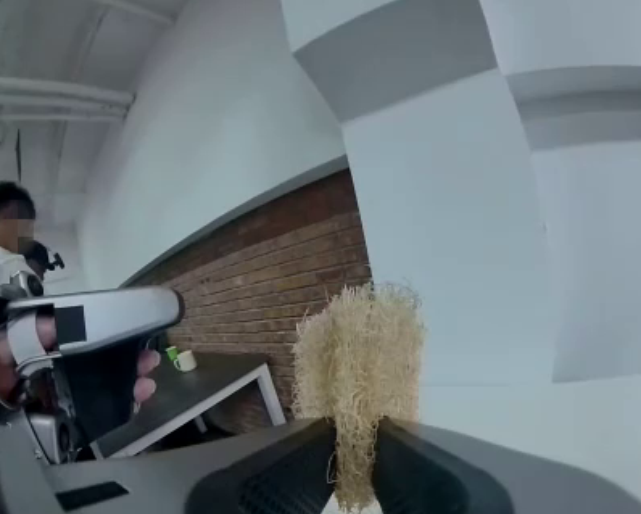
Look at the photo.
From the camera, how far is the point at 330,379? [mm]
100 millimetres
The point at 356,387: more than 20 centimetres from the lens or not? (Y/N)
N
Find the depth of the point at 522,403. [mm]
327 millimetres
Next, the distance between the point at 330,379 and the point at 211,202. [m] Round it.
1.04 metres
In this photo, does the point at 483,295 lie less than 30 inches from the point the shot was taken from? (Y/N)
Y
